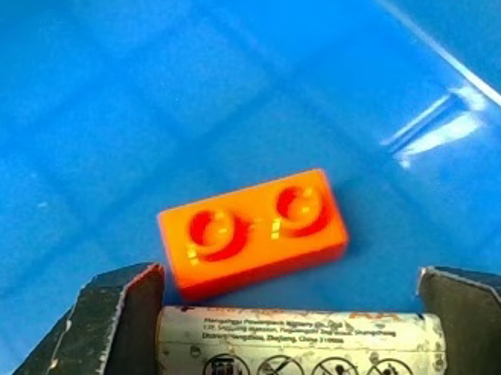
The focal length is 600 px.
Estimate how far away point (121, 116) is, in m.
0.13
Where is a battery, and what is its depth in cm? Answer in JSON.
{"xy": [302, 351], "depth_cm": 10.4}
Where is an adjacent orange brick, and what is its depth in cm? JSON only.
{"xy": [253, 232], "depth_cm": 10.6}
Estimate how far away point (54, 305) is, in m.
0.11
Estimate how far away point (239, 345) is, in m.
0.10
